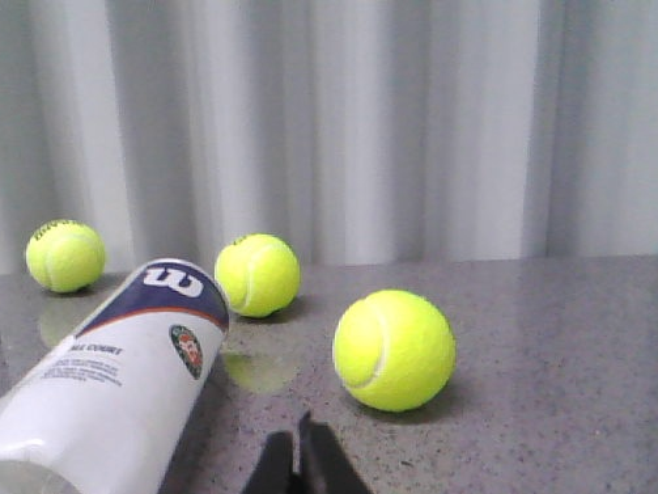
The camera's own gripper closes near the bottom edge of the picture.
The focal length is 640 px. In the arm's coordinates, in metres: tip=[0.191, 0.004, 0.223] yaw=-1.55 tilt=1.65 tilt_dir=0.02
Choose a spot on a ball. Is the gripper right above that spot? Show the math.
Ball: at (255, 273)
Where the gripper would land: below the image
Offset right in the image ≈ -0.035 m
Offset up in the image ≈ 0.369 m
Image right, in the arm's axes = (cos(yaw), sin(yaw)) = (cos(-1.55), sin(-1.55)) = (0.021, -1.000)
Image up, in the arm's axes = (-sin(yaw), cos(yaw)) = (1.000, 0.021)
Move = offset right × image right + offset up × image up = -0.035 × (0.021, -1.000) + 0.369 × (1.000, 0.021) = (0.368, 0.043) m
Goal = tip + move = (0.191, 0.004) + (0.368, 0.043) = (0.559, 0.047) m
Length of the move = √(0.368² + 0.043²) = 0.371 m
Lined up (within 0.02 m)? 0.371 ≥ 0.02, so no
